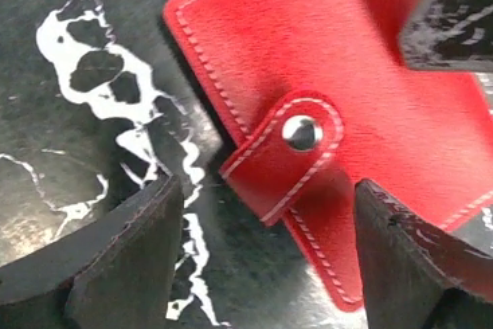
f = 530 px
How far ahead of the fingertips, along the gripper's axis, is the wallet? 1.7in.
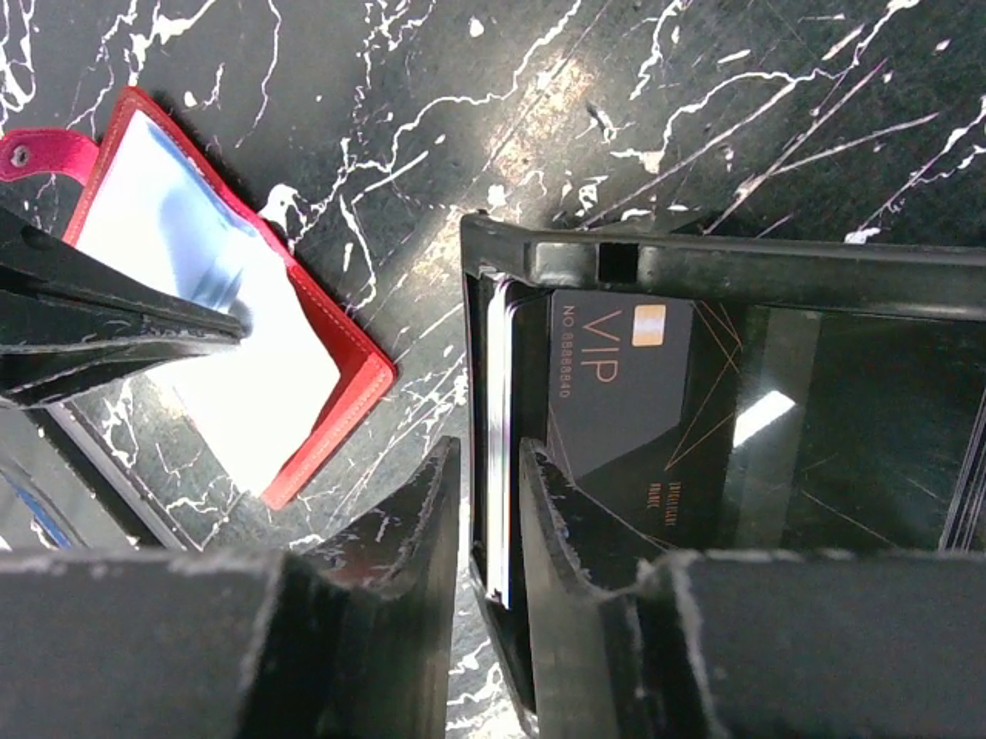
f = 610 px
How far ahead of the fingertips, along the gripper's axis, is the wallet? 5.5in.
